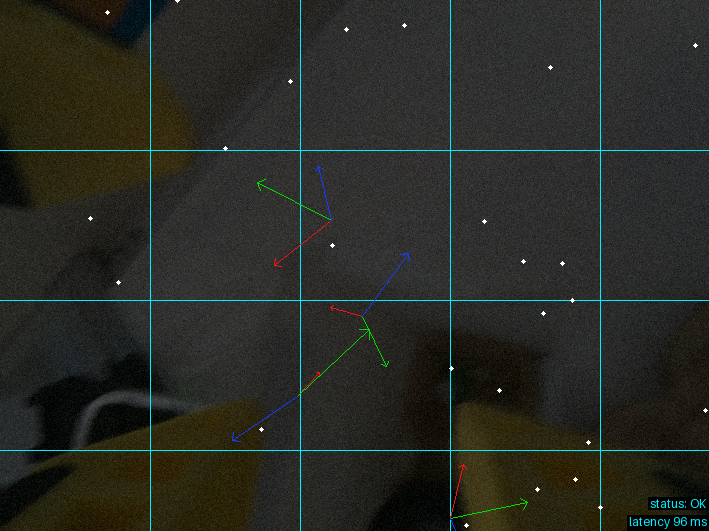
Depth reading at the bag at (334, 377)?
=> I'd say 25.2 cm.
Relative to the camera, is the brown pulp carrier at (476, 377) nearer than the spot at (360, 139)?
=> Yes
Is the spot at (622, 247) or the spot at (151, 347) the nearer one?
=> Pretty sure it's the spot at (622, 247).
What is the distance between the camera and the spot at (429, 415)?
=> Approximately 37.6 cm.
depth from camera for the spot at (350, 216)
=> Roughly 49.8 cm.
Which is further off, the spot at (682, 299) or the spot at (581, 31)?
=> It's the spot at (581, 31).
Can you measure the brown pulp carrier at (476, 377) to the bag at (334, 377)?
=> They're about 18.9 cm apart.
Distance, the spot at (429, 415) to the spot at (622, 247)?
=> Just about 22.6 cm.
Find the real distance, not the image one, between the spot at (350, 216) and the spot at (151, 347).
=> It's about 30.6 cm.
